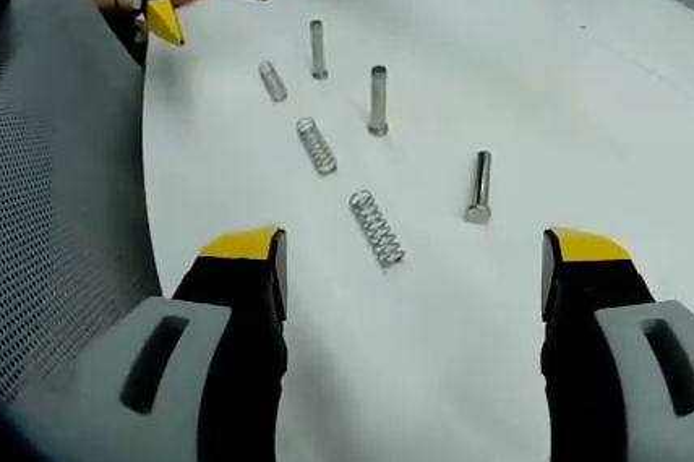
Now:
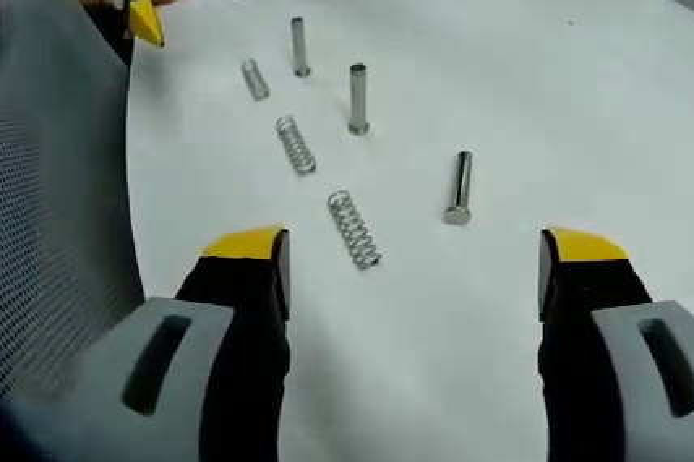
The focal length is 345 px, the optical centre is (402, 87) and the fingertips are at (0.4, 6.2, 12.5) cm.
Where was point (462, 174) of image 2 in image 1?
[482, 174]
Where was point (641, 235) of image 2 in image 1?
[650, 237]
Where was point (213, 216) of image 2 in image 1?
[231, 215]
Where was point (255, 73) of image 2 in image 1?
[272, 75]
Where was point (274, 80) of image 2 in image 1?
[292, 82]
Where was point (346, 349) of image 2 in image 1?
[365, 347]
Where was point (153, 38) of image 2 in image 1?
[172, 37]
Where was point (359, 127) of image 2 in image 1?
[378, 128]
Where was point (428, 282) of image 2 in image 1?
[449, 280]
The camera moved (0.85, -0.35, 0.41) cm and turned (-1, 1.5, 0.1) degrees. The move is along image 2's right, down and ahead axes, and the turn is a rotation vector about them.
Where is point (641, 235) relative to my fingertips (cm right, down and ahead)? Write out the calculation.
Match in image 1: (650, 237)
Lens distortion: too large to triangulate
Depth by eye ≈ 19.2 cm
Right of the camera ≈ 17.6 cm
Down from the camera ≈ 11.0 cm
From the fingertips = (right, down, depth) - fingertips = (17.6, 11.0, 19.2) - (0.4, 6.2, 12.5) = (17.2, 4.8, 6.7) cm
If I closed now, would that point be between the fingertips? no
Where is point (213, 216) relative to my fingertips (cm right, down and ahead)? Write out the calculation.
Match in image 1: (231, 215)
Lens distortion: too large to triangulate
Depth by eye ≈ 19.6 cm
Right of the camera ≈ -12.8 cm
Down from the camera ≈ 8.8 cm
From the fingertips = (right, down, depth) - fingertips = (-12.8, 8.8, 19.6) - (0.4, 6.2, 12.5) = (-13.2, 2.6, 7.1) cm
If I closed now, would that point be between the fingertips? no
